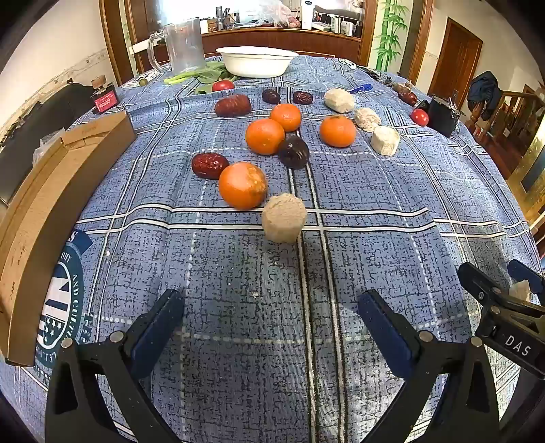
Of the two, the oranges at <242, 186> and the surface at <197, 112>, the farther is the surface at <197, 112>.
In this image, the surface at <151, 78> is behind the surface at <287, 321> by roughly 10.9 inches.
The depth of the surface at <226, 253> is 5.0 inches.
A straight line from the surface at <311, 197> to the oranges at <242, 186> would be 2.1 inches long.
Going straight from the surface at <374, 235> to the surface at <199, 275> covers 4.7 inches.
The estimated distance from the surface at <287, 321> to the surface at <226, 253> is 2.2 inches.
Between the surface at <199, 275> and the surface at <311, 197>, the nearer to the camera turns out to be the surface at <199, 275>.
The surface at <374, 235> has a depth from the camera of 5.3 inches.
